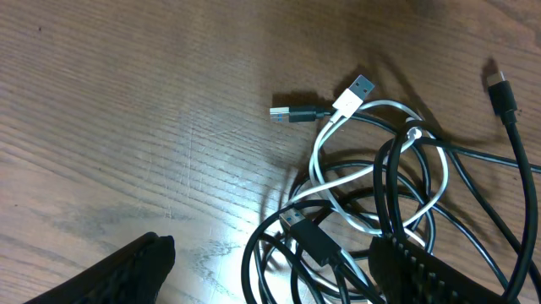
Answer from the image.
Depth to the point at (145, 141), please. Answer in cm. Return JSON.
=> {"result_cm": 19.7}
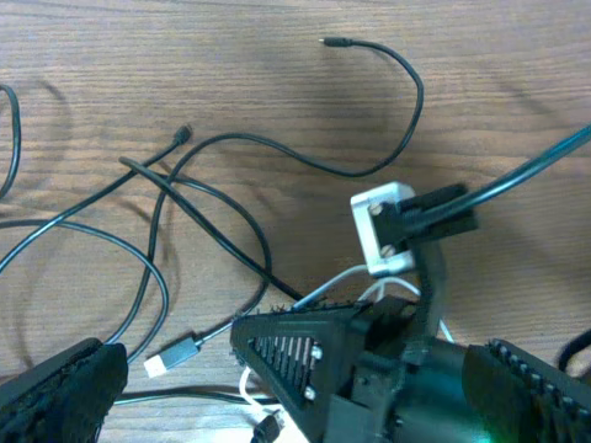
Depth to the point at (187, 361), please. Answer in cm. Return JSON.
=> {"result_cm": 30.1}
